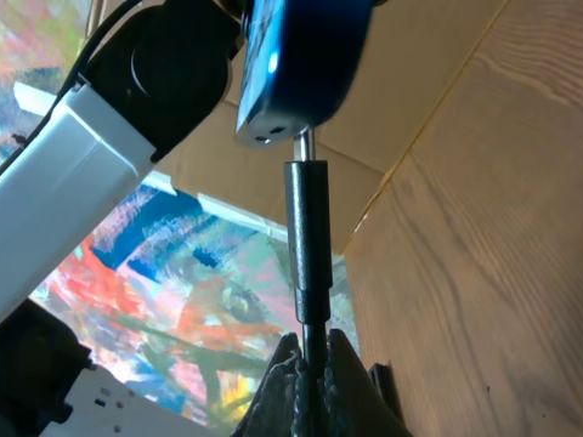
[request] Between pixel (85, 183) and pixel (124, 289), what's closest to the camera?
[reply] pixel (85, 183)
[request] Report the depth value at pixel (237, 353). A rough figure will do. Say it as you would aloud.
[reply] one hundred eight centimetres
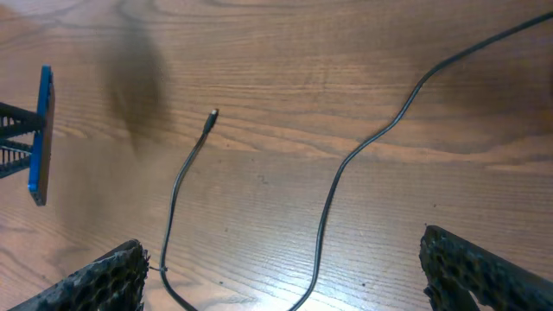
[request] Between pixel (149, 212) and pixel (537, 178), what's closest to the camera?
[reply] pixel (537, 178)
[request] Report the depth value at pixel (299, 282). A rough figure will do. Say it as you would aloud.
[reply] thirty-two centimetres
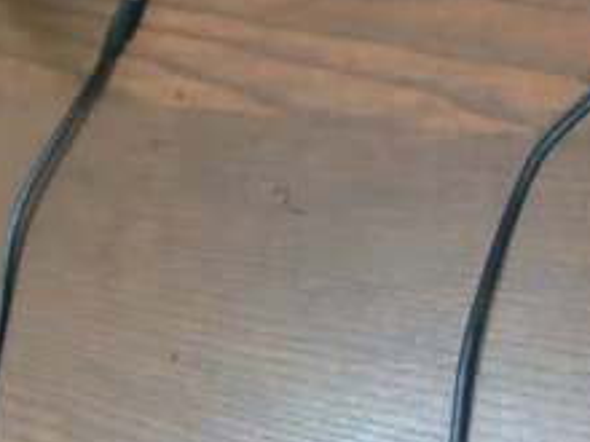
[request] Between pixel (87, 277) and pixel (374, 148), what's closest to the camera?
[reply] pixel (374, 148)
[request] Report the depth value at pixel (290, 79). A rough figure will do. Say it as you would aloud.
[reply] thirty-six centimetres
